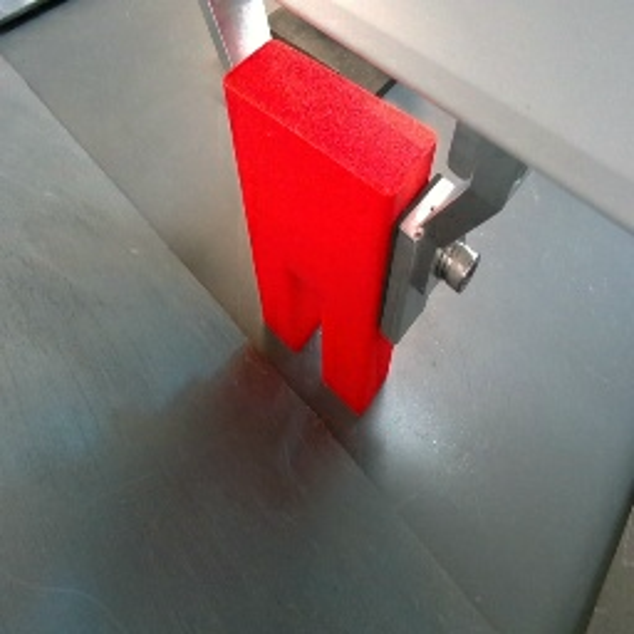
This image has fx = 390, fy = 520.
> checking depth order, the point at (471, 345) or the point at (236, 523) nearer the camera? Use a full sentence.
Comparing the point at (471, 345) with the point at (236, 523), the nearer to the camera is the point at (236, 523).
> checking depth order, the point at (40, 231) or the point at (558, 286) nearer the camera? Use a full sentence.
Comparing the point at (40, 231) with the point at (558, 286), the nearer to the camera is the point at (40, 231).
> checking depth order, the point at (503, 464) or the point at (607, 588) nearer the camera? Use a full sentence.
Comparing the point at (503, 464) with the point at (607, 588), the nearer to the camera is the point at (607, 588).
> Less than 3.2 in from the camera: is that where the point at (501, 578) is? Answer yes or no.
No.
